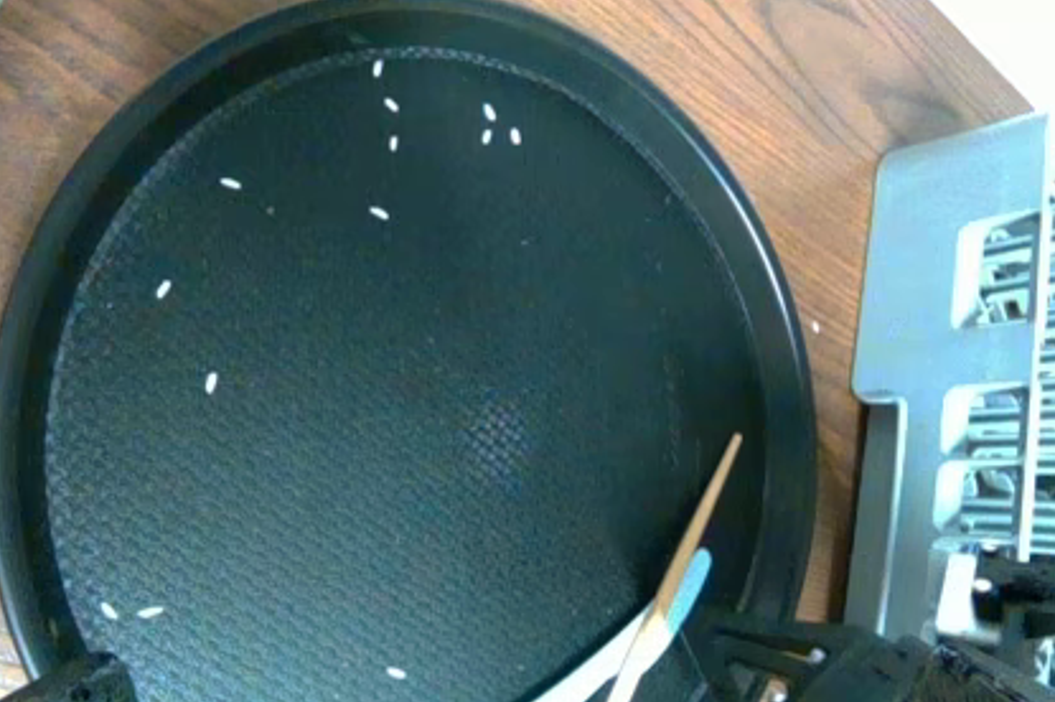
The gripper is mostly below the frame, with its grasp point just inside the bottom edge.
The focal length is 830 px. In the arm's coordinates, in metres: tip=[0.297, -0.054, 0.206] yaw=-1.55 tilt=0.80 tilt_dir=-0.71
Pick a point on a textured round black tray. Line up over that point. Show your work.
Textured round black tray: pixel (400, 339)
Where the gripper would land: (155, 557)
Gap right in the picture ≈ 0.084 m
Gap up in the picture ≈ 0.081 m
Picture right, in the arm's axes = (cos(yaw), sin(yaw)) = (cos(-1.55), sin(-1.55)) = (0.021, -1.000)
Picture up, in the arm's axes = (-sin(yaw), cos(yaw)) = (1.000, 0.021)
Move = gap right × picture right + gap up × picture up = 0.084 × (0.021, -1.000) + 0.081 × (1.000, 0.021) = (0.083, -0.082) m
New position = tip + move = (0.297, -0.054) + (0.083, -0.082) = (0.380, -0.136) m
Length of the move = √(0.083² + (-0.082)²) = 0.117 m
Lined up before the move (within 0.02 m)? 0.117 ≥ 0.02, so no
